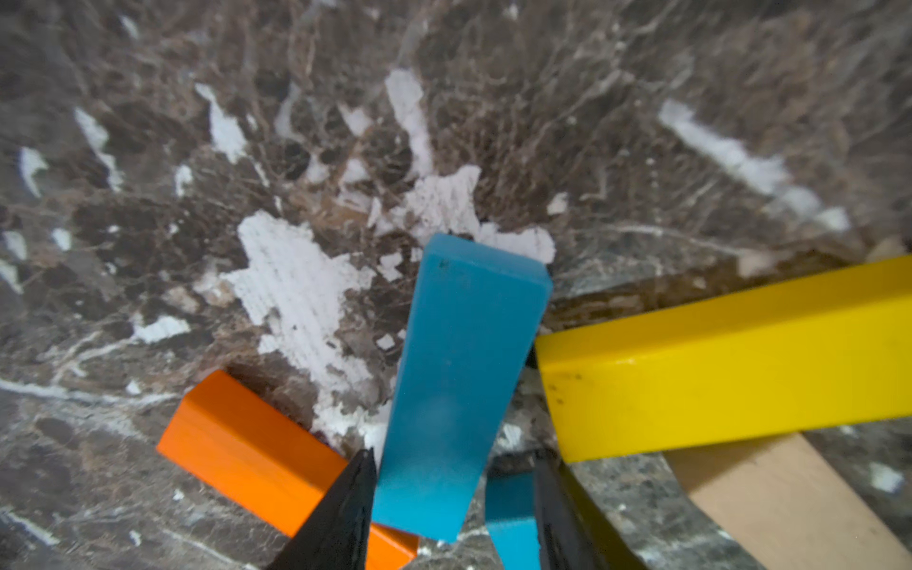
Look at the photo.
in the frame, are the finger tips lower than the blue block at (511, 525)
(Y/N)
N
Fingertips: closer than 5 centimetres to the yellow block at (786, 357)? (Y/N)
N
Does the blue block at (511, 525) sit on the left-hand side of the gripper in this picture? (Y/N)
N
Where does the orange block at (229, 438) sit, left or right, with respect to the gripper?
left
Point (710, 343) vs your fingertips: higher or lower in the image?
higher
